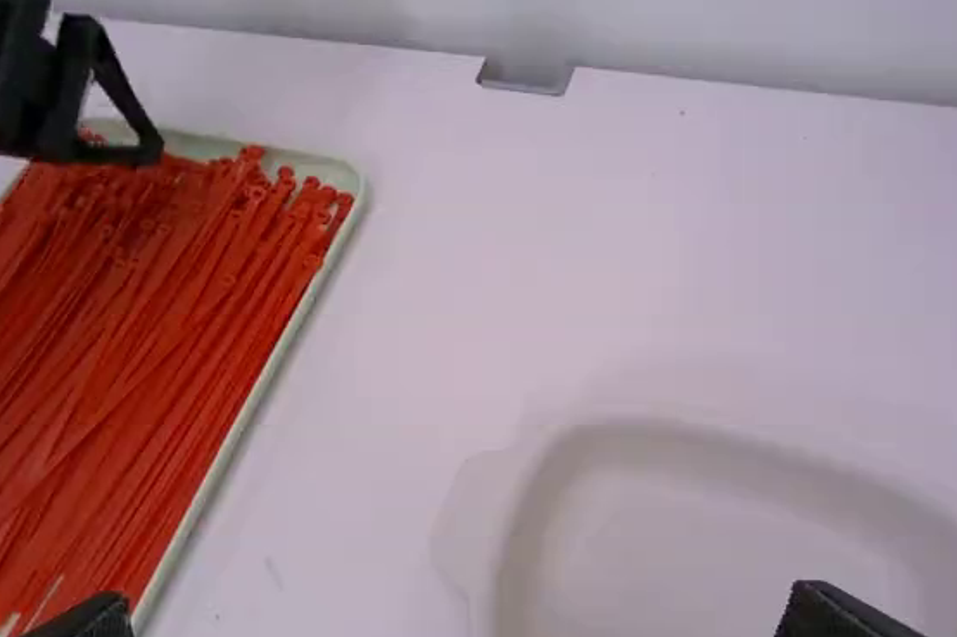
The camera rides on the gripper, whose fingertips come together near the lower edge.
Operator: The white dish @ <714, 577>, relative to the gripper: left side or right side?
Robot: right
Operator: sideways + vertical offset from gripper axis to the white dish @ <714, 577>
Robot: 112mm right; 137mm down
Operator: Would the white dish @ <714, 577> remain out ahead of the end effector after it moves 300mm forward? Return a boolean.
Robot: false
